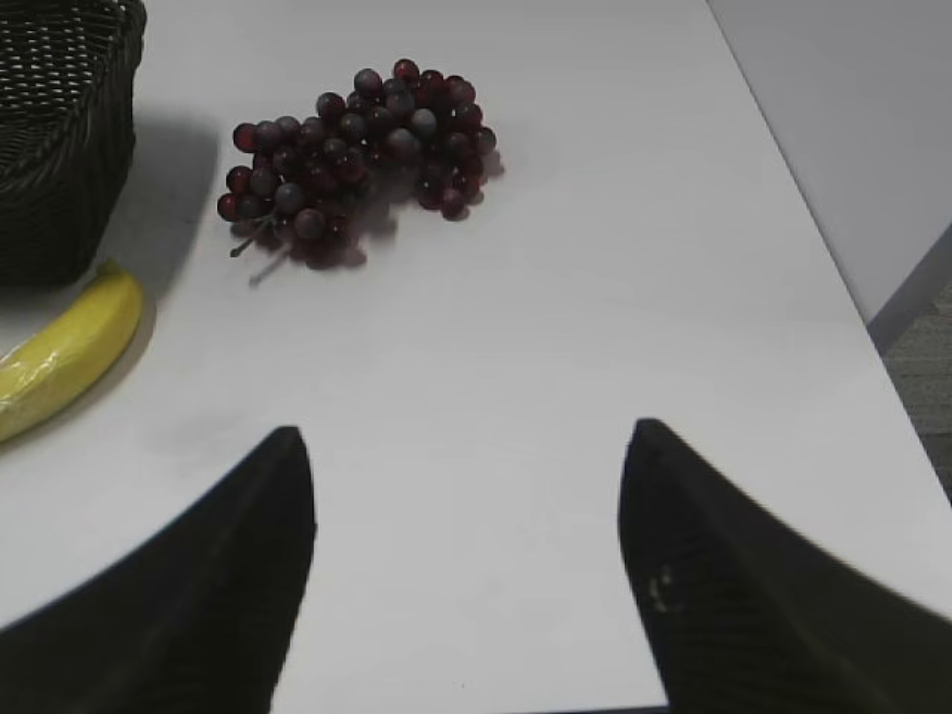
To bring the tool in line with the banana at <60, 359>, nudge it left.
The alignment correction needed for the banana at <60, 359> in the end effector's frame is 0.195 metres left and 0.087 metres down.
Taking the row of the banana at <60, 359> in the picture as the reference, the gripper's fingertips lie below it.
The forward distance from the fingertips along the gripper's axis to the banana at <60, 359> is 0.224 metres.
